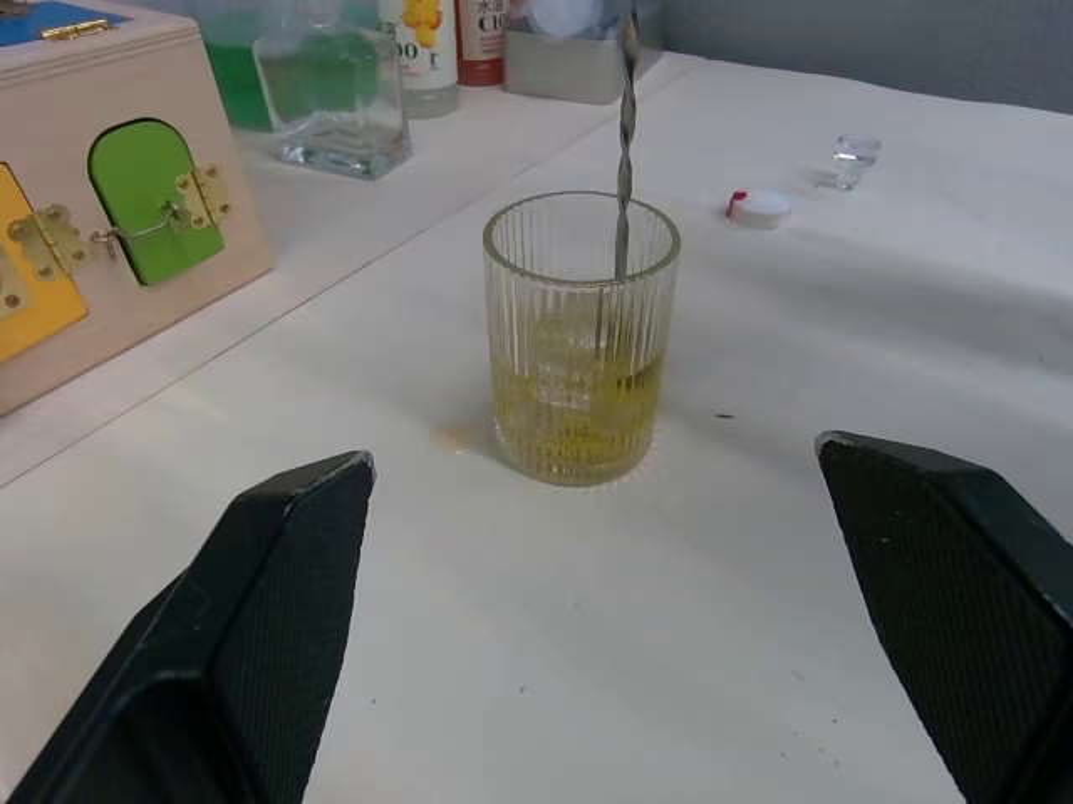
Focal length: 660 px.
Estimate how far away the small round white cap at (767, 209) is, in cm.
41.5
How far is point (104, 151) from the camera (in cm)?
28.3
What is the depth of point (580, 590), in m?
0.226
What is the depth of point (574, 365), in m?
0.221
